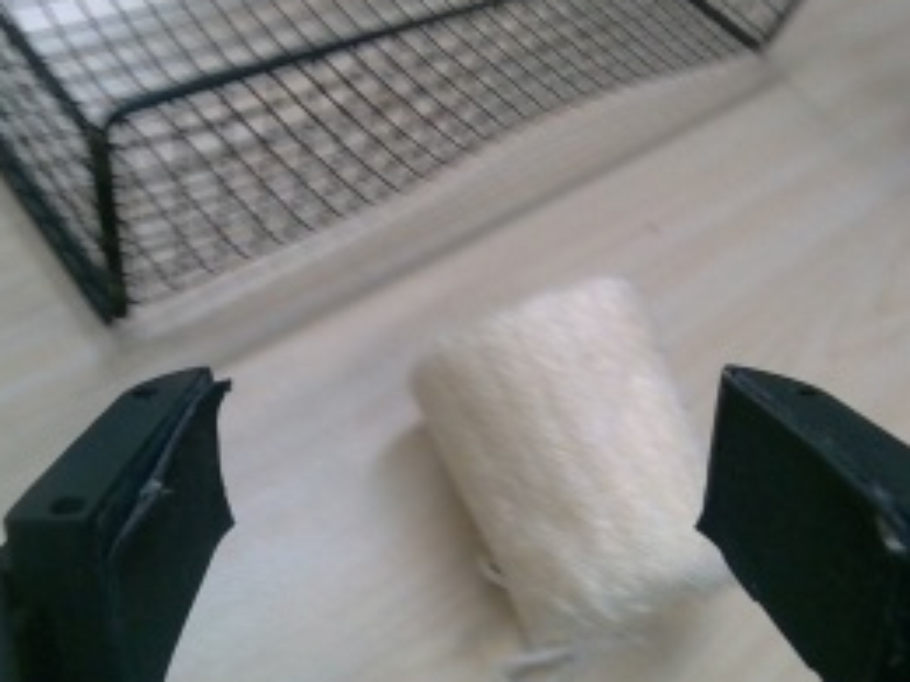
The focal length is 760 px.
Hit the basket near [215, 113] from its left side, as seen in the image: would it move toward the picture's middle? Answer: yes
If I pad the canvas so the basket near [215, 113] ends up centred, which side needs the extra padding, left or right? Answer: left
